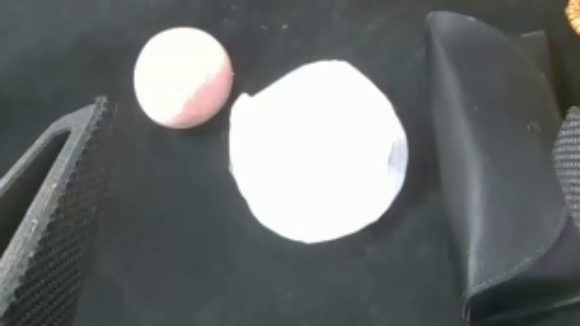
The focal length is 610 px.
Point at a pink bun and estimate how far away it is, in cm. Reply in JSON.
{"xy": [185, 66], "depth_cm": 39.7}
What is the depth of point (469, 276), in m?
0.281
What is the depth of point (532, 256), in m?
0.279
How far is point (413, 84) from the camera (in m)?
0.383
